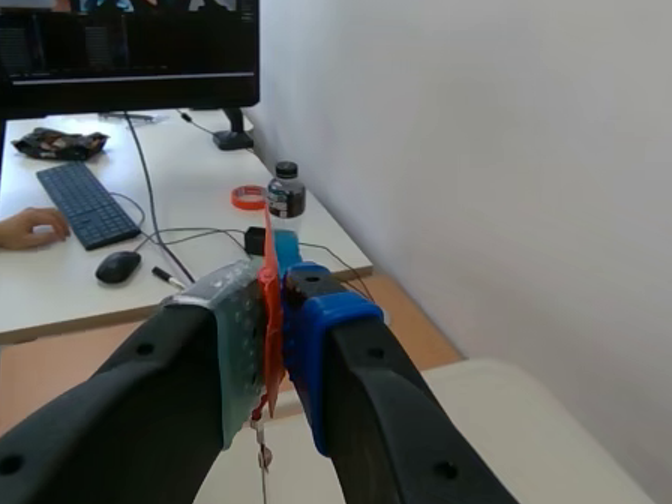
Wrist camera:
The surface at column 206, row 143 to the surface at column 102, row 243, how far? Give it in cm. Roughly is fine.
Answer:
58 centimetres.
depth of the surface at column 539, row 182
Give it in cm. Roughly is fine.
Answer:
76 centimetres.
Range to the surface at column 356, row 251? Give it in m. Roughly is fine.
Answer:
1.22 metres.
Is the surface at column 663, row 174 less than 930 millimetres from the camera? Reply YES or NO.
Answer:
YES.
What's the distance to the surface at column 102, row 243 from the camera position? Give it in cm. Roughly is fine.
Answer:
118 centimetres.
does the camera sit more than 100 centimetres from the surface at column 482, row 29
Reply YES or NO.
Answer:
NO.
